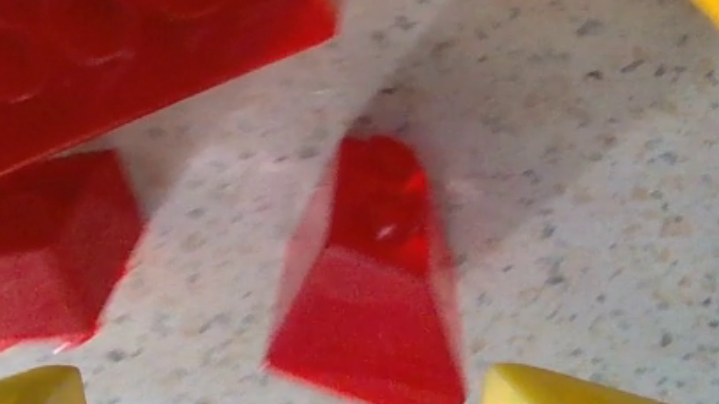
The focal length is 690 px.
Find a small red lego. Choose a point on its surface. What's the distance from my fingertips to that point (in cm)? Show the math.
Where the fingertips would meet: pixel (281, 399), depth ≈ 9.3 cm
Small red lego: pixel (368, 290), depth ≈ 10.0 cm
Ahead = object depth - fingertip depth = 10.0 - 9.3 = 0.7 cm
Right of the fingertips ≈ 1.3 cm
Down from the fingertips ≈ -1.3 cm
Total distance = √(ahead² + right² + down²) = √(0.7² + 1.3² + (-1.3)²) = 2.0 cm
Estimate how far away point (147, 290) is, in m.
0.150
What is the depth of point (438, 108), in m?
0.119
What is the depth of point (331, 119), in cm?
12.3
